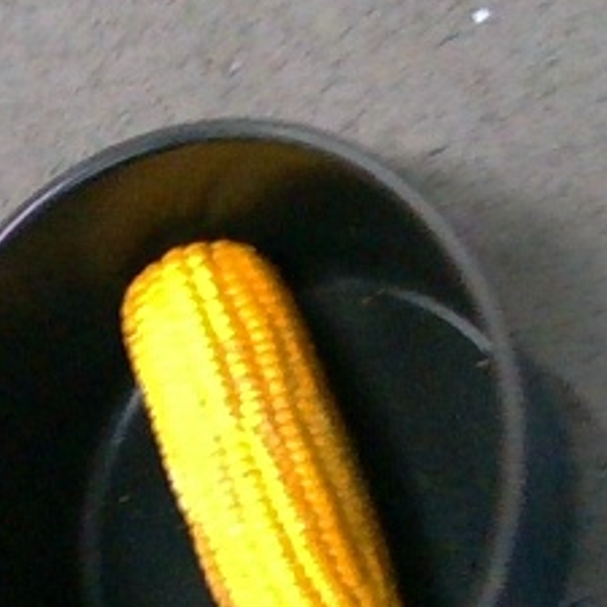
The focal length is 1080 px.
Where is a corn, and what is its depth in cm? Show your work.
Location: (257, 457)
Opposite edges: (194, 540), (359, 480)
Apparent size = sqrt((359 - 194)**2 + (540 - 480)**2) = 176 px
Physical size ~ 4.6 cm
Depth = focal length * physical size / apparent size = 1080 * 4.6 / 176 = 28.2 cm
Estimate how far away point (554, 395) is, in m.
0.304
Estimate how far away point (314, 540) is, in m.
0.273
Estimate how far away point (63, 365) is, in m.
0.328
